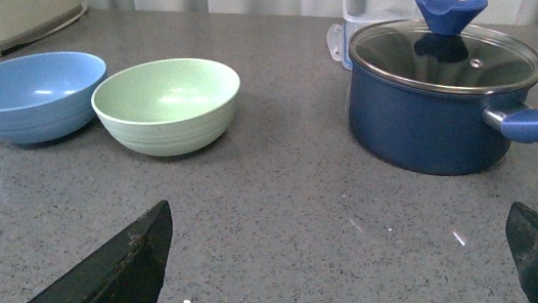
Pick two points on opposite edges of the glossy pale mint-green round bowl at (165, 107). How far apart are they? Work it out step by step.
Real span ≈ 12.3 cm
Opposite edges: (93, 107), (234, 107)
Apparent span = 234 - 93 = 141 px
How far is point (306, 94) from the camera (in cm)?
48.7
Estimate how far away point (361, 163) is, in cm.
37.0
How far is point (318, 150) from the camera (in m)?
0.387
